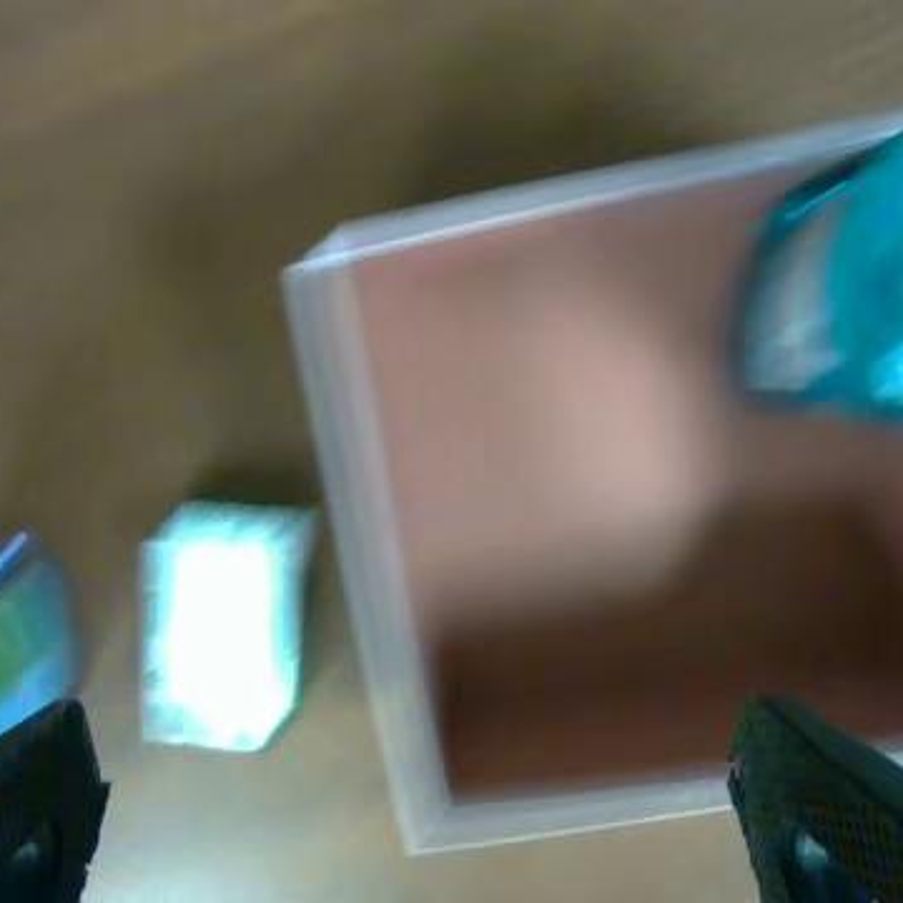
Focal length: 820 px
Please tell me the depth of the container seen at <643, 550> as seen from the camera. Seen from the camera, the container seen at <643, 550> lies at a depth of 335 millimetres.
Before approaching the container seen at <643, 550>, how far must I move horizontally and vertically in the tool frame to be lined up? The in-plane displacement from the gripper axis to the container seen at <643, 550> amounts to 89 millimetres to the right and 111 millimetres down.
